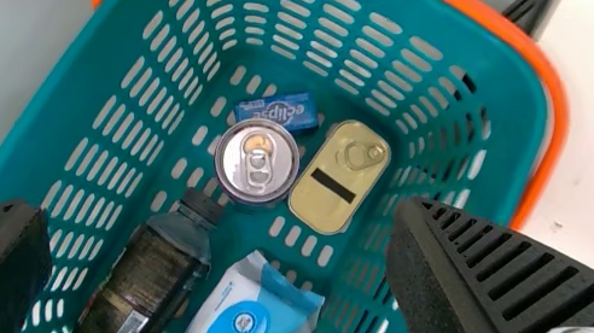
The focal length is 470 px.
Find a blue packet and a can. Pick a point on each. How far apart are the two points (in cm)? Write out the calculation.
Blue packet: at (295, 111), depth ≈ 44.0 cm
Can: at (257, 156), depth ≈ 30.5 cm
Difference across the image ≈ 5.8 cm
Depth difference = 44.0 − 30.5 = 13.5 cm
Total distance = √(difference across the image² + depth difference²) = √(5.8² + 13.5²) = 14.7 cm
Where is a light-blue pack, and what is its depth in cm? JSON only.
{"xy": [255, 316], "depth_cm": 38.0}
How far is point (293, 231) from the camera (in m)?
0.44
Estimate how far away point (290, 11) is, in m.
0.38
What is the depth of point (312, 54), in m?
0.42
